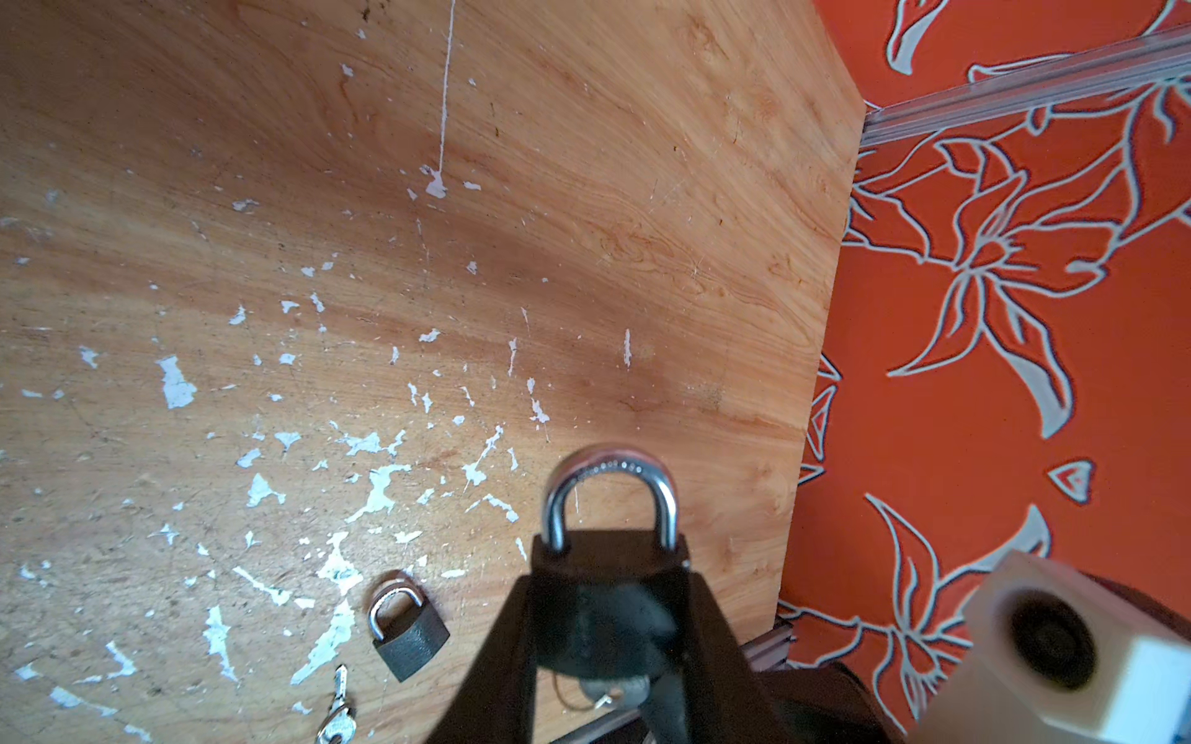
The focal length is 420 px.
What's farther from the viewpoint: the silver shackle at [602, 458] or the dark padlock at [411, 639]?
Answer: The dark padlock.
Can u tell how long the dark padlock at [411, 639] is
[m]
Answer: 0.048 metres.
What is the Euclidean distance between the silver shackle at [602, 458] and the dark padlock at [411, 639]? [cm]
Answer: 22.6 centimetres.
